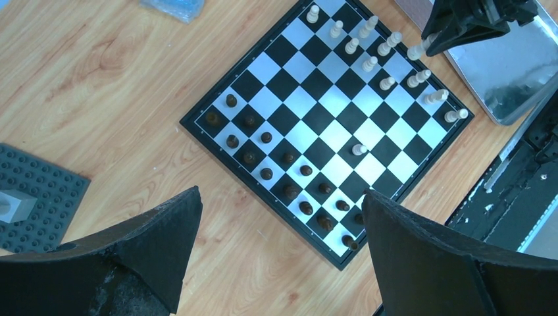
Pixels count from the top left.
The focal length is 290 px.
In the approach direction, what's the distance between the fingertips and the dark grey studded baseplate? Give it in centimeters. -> 14.4 cm.
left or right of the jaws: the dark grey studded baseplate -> Left.
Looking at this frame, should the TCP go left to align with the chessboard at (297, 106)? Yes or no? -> No.
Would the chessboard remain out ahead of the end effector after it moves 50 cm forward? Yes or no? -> No.
